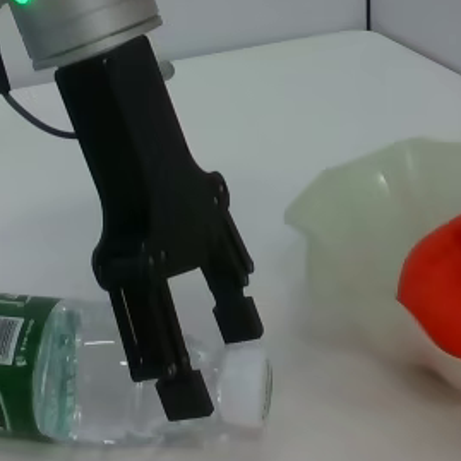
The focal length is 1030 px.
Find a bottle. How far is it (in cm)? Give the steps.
Position in the image: (65, 369)
Opposite edges: (65, 443), (77, 299)
Size in pixels = √((77 - 65)² + (443 - 299)²) = 144 px
Physical size ≈ 6.1 cm
Depth = focal length × physical size / size in pixels = 1030 × 6.1 / 144 = 43.6 cm
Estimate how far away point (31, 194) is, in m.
0.72
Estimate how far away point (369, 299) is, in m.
0.49
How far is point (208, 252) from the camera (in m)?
0.41
